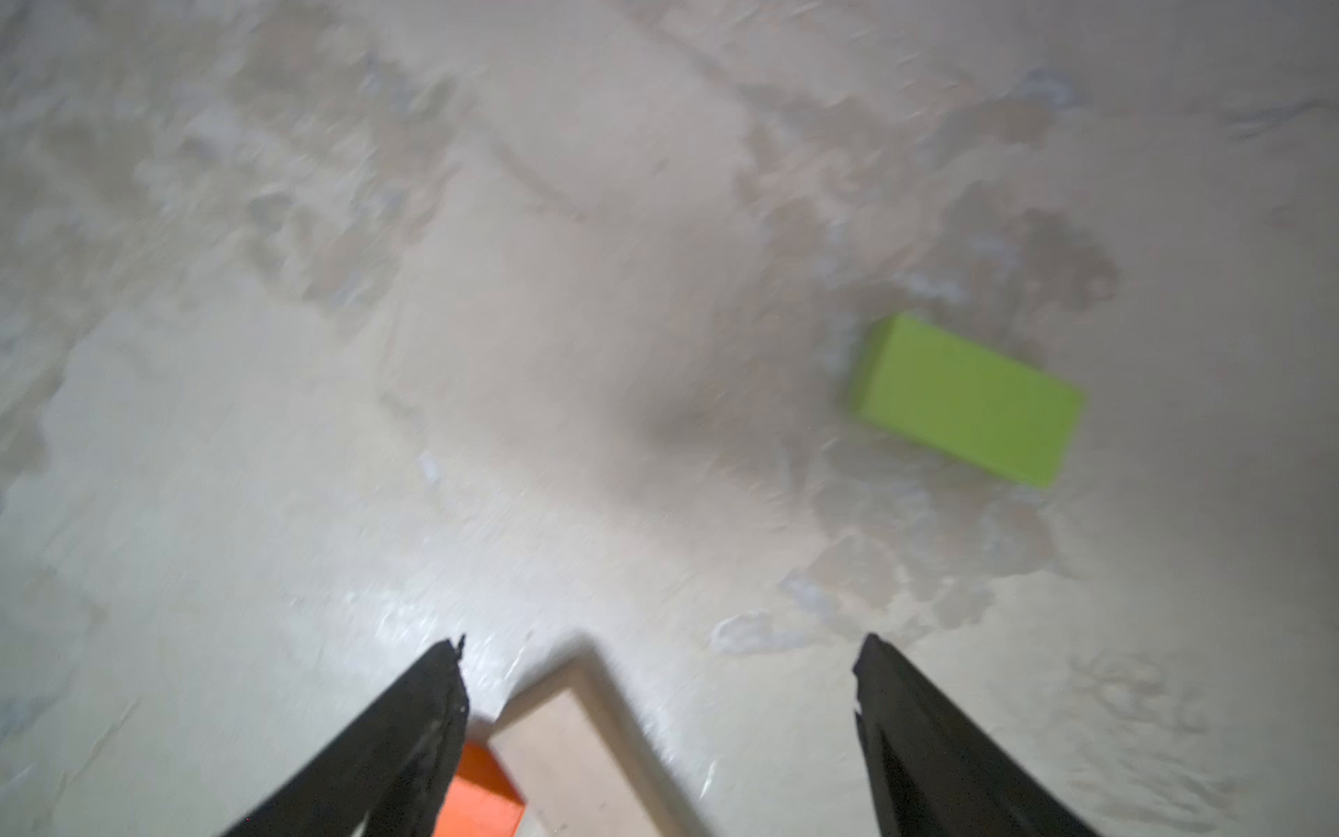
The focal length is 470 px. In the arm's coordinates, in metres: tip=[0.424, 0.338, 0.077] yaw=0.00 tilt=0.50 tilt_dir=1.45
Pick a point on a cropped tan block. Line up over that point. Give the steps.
Cropped tan block: at (580, 748)
Where the gripper would land: (654, 588)
Error right in the image: about -0.023 m
Error up in the image: about -0.045 m
Image right, in the arm's axes = (cos(yaw), sin(yaw)) = (cos(0.00), sin(0.00)) = (1.000, 0.000)
Image up, in the arm's axes = (-sin(yaw), cos(yaw)) = (0.000, 1.000)
Move = error right * image right + error up * image up = -0.023 * (1.000, 0.000) + (-0.045) * (0.000, 1.000) = (-0.023, -0.045) m
New position = tip + move = (0.424, 0.338) + (-0.023, -0.045) = (0.401, 0.293) m
Distance to move = sqrt((-0.023)^2 + (-0.045)^2) = 0.051 m
Lined up before moving (within 0.02 m)? 0.051 >= 0.02, so no
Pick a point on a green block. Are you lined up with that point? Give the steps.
Green block: at (967, 399)
Where the gripper would land: (654, 588)
Error right in the image: about 0.090 m
Error up in the image: about 0.056 m
Image right, in the arm's axes = (cos(yaw), sin(yaw)) = (cos(0.00), sin(0.00)) = (1.000, 0.000)
Image up, in the arm's axes = (-sin(yaw), cos(yaw)) = (0.000, 1.000)
Move = error right * image right + error up * image up = 0.090 * (1.000, 0.000) + 0.056 * (0.000, 1.000) = (0.090, 0.056) m
New position = tip + move = (0.424, 0.338) + (0.090, 0.056) = (0.514, 0.394) m
Distance to move = sqrt(0.090^2 + 0.056^2) = 0.106 m
Lined up (within 0.02 m)? 0.106 >= 0.02, so no
